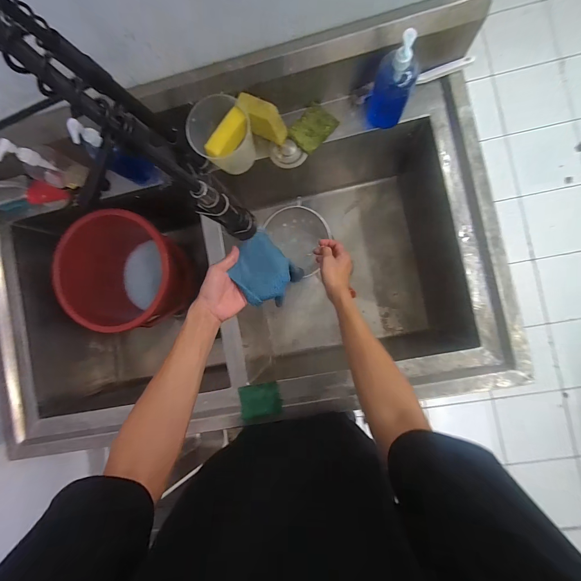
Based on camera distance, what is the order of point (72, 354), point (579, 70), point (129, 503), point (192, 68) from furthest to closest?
point (579, 70), point (72, 354), point (192, 68), point (129, 503)

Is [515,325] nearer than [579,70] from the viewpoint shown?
Yes

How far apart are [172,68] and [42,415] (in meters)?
0.850

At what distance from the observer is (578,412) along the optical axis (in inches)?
51.80

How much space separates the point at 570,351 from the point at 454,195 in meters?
1.200

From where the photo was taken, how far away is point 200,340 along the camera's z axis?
18.49 inches

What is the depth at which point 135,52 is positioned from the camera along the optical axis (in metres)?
0.499

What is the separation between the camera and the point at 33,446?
0.712 metres

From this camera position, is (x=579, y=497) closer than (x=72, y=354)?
No

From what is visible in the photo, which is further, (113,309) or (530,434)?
(530,434)

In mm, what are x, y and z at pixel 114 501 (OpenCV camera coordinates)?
(-203, 243, 343)

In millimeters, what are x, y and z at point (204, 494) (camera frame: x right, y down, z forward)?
(-120, 286, 416)

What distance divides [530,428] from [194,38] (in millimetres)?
1902

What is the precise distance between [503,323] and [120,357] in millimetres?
1106

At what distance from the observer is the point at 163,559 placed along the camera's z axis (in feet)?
1.183

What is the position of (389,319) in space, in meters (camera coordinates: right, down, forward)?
(0.305, 0.089, 0.914)

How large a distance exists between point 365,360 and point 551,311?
1.677 meters

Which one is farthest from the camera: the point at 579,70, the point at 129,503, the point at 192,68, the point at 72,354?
the point at 579,70

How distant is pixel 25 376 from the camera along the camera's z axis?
29.34 inches

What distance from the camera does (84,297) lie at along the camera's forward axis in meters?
0.816

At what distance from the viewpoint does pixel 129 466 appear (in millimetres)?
357

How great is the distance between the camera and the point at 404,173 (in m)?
0.849

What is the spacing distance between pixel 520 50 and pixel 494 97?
29.8 centimetres
